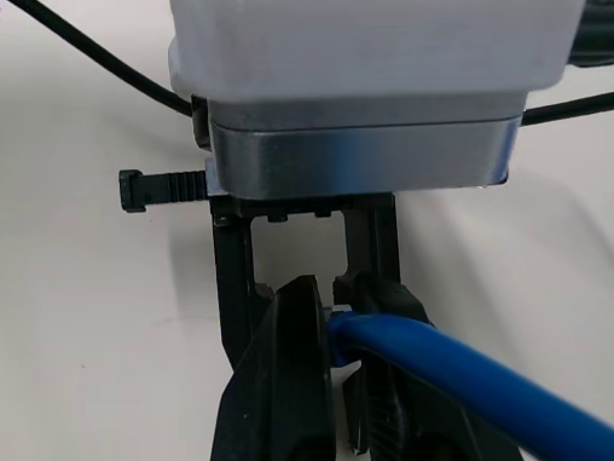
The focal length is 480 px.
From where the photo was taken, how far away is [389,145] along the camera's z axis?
0.226 feet

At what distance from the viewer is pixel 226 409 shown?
6.5 centimetres

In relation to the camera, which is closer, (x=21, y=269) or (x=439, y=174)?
(x=439, y=174)

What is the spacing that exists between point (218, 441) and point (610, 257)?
0.572 feet

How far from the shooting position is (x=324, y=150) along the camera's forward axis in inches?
2.70

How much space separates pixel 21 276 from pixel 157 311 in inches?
2.03

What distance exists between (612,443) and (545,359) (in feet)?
0.417

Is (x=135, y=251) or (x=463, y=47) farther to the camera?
(x=135, y=251)

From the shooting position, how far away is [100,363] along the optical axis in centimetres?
14.5

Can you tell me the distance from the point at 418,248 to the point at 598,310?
0.215 ft

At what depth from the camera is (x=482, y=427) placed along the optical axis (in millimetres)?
61

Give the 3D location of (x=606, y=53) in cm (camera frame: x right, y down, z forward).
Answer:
(4.4, -2.6, 7.2)

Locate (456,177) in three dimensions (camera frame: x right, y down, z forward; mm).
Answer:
(22, -8, 73)

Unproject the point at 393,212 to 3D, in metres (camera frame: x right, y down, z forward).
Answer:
(0.023, -0.005, 0.128)

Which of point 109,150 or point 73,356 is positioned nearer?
point 73,356

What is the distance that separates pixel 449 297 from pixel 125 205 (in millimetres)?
111

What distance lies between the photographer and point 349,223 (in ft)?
0.451

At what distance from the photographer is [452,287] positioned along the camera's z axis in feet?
0.554

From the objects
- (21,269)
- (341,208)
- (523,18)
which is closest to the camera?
(523,18)

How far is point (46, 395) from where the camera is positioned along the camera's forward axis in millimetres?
138

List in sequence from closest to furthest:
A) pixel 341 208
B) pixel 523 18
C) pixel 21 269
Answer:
pixel 523 18
pixel 341 208
pixel 21 269

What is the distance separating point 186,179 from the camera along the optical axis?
12.7 cm
